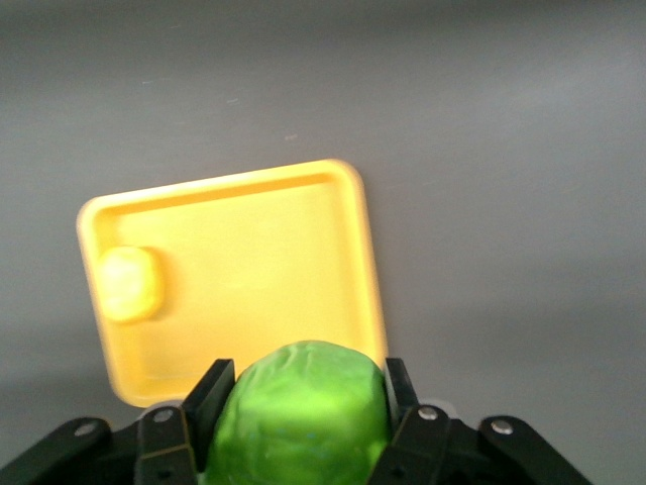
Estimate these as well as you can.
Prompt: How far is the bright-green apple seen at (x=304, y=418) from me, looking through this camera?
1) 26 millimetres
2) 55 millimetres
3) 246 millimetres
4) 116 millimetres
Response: 4)

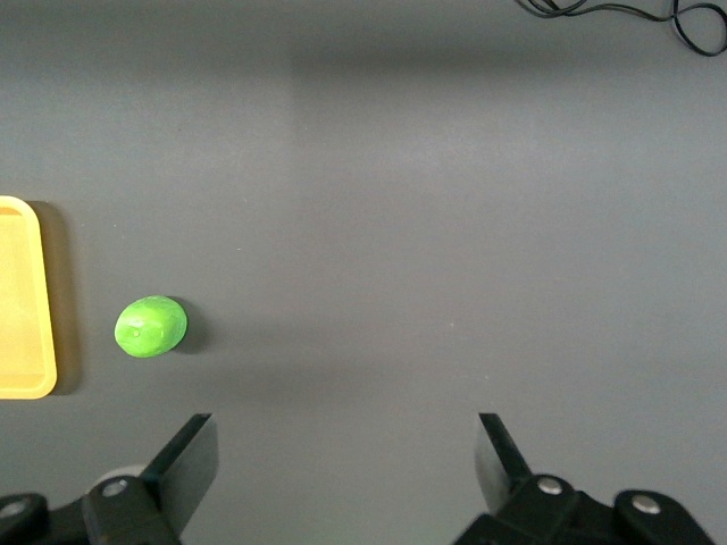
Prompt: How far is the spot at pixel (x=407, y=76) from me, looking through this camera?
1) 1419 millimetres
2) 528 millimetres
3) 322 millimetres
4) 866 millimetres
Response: 2)

